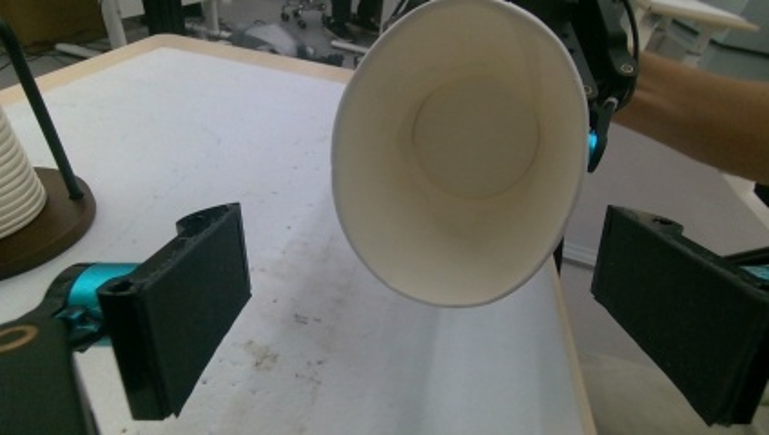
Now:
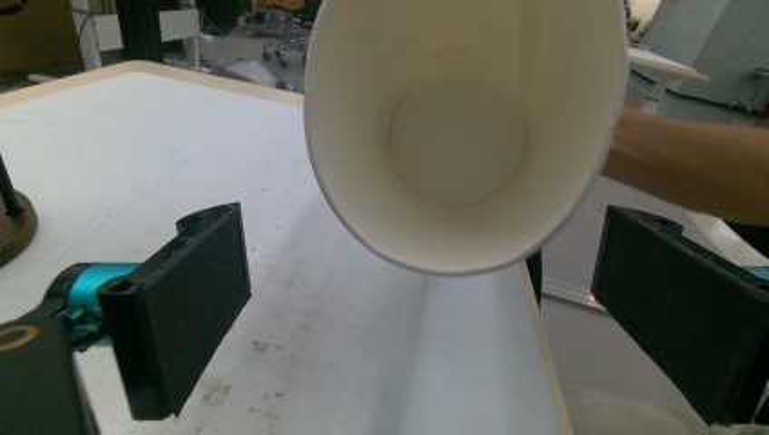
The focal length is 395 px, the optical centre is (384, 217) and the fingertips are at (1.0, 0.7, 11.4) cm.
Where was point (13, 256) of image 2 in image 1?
[80, 236]
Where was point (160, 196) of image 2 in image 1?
[200, 177]
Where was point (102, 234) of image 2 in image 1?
[152, 215]
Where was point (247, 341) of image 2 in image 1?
[289, 314]
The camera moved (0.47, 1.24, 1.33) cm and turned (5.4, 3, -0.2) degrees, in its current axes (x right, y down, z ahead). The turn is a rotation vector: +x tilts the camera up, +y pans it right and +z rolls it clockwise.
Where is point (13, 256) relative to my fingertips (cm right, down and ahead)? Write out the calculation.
In image 1: (80, 236)
Lens distortion: small
Without the rotation = (80, 236) rotated by (-5.4, -3, 0.2) degrees = (42, 274)
Shift in x = 42 - 13 = 29 px
Pixels from centre = 42 - 384 = -342 px
Depth = (focal length * move right - pixels from centre * move ahead) / shift = (395 * 0.47 - (-342) * 1.33) / 29 = (185.65 - (-454.86)) / 29 = 640.51 / 29 = 22.1 cm
Right of the camera: about -21.0 cm
Down from the camera: about 2.2 cm
Offset = (right, down, depth) - fingertips = (-21.0, 2.2, 22.1) - (1.0, 0.7, 11.4) = (-22.0, 1.5, 10.7) cm
Between the fingers? no
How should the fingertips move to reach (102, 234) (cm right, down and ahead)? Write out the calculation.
In image 1: (152, 215)
Lens distortion: small
Without the rotation = (152, 215) rotated by (-5.4, -3, 0.2) degrees = (122, 252)
Shift in x = 122 - 102 = 20 px
Pixels from centre = 122 - 384 = -262 px
Depth = (focal length * move right - pixels from centre * move ahead) / shift = (395 * 0.47 - (-262) * 1.33) / 20 = (185.65 - (-348.46)) / 20 = 534.11 / 20 = 26.7 cm
Right of the camera: about -19.3 cm
Down from the camera: about 1.2 cm
Offset = (right, down, depth) - fingertips = (-19.3, 1.2, 26.7) - (1.0, 0.7, 11.4) = (-20.3, 0.5, 15.3) cm
Between the fingers? no
